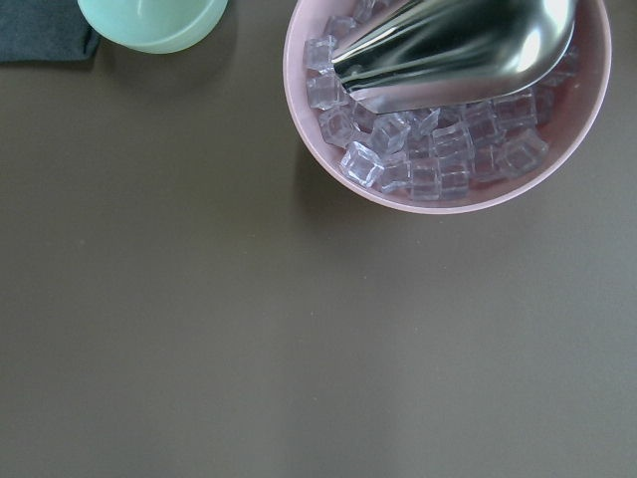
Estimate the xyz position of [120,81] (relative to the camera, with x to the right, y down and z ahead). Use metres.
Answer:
(-0.187, -0.147, 0.431)

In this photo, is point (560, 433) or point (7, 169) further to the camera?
point (7, 169)

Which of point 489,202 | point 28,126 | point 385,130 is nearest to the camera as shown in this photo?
point 489,202

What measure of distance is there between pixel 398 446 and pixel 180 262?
0.24 m

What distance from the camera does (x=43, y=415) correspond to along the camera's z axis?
0.42m

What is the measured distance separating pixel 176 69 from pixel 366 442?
1.201ft

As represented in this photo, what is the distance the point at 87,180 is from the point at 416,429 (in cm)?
36.6

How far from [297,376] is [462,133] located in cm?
23.2

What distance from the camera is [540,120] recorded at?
0.31 meters

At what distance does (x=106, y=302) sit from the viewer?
1.376 feet

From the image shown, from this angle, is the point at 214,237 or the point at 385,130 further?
the point at 214,237

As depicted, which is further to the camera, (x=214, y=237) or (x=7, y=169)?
(x=7, y=169)

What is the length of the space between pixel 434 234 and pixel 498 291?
0.217 ft

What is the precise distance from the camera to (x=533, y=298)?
35.8cm

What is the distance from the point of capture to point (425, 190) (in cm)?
32.6

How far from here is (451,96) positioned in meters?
0.30

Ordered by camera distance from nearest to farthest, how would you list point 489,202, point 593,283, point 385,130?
point 489,202, point 385,130, point 593,283

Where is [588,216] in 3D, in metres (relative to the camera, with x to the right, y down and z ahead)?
(0.208, -0.016, 0.356)

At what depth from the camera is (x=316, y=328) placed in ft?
1.26

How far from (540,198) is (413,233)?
102mm

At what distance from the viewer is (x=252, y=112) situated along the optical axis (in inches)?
16.04

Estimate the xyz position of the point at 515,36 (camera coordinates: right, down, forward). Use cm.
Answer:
(11.3, -11.7, 26.6)

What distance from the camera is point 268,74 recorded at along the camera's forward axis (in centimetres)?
40.7
